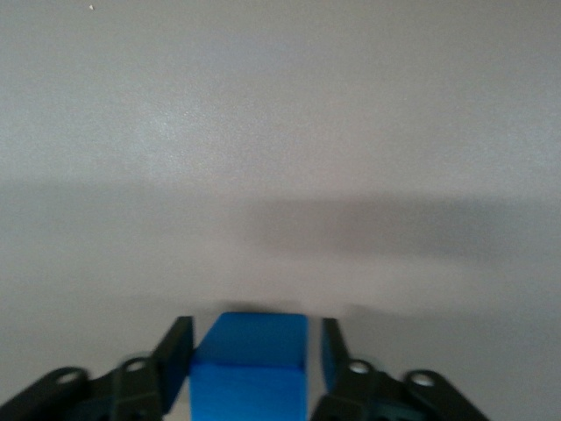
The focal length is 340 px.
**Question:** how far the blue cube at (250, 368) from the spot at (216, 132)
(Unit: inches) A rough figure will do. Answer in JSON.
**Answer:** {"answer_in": 4}

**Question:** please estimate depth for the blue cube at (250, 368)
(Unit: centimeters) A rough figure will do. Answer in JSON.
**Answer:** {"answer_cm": 13}

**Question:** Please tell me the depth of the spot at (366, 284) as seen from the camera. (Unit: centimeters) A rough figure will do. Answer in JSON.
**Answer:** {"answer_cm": 17}

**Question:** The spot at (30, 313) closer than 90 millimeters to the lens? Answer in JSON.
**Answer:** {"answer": false}

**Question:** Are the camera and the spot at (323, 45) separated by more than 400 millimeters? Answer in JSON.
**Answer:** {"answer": false}

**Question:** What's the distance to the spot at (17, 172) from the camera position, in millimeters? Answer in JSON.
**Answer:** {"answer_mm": 185}

